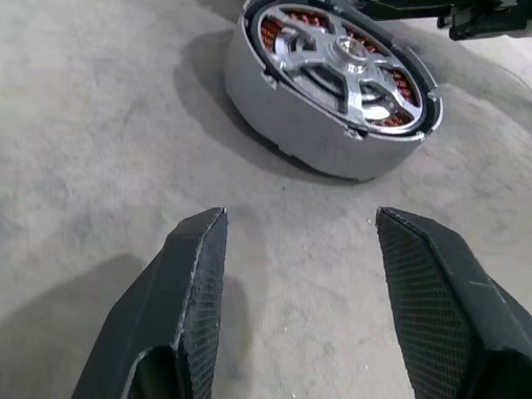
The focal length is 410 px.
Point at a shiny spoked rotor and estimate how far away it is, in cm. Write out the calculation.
Pixel: (336, 64)
Edge pixels: (260, 13), (423, 120)
Size in the image = √((423 - 260)² + (120 - 13)²) = 195 px
Actual size ≈ 8.4 cm
Depth = focal length × actual size / size in the image = 410 × 8.4 / 195 = 17.7 cm
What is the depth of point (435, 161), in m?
0.202
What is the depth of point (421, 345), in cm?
8.0
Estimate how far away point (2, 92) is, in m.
0.130
